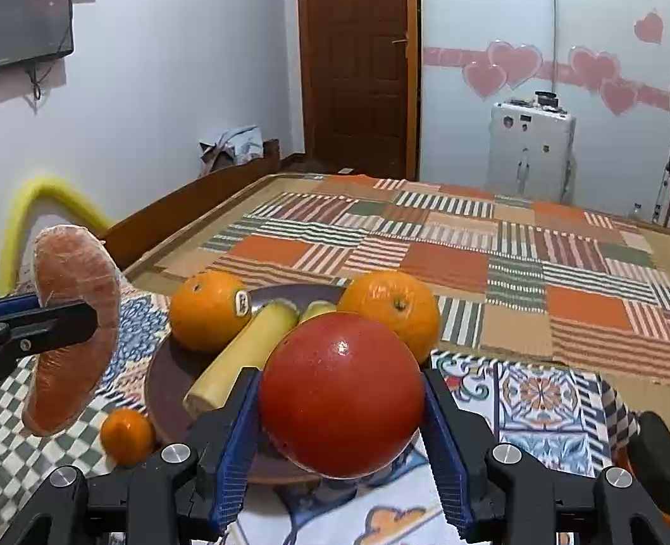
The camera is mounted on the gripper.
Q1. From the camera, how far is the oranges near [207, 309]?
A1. around 10.0 inches

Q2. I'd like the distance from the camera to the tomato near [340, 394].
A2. around 3.6 inches

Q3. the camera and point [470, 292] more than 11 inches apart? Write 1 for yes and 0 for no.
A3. 1

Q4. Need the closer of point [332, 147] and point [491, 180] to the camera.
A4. point [491, 180]

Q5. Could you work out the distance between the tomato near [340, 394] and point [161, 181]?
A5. around 72.5 inches

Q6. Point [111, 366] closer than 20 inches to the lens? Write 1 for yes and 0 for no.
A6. 1

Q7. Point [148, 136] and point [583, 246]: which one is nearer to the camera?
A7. point [583, 246]

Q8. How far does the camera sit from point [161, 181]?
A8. around 66.0 inches

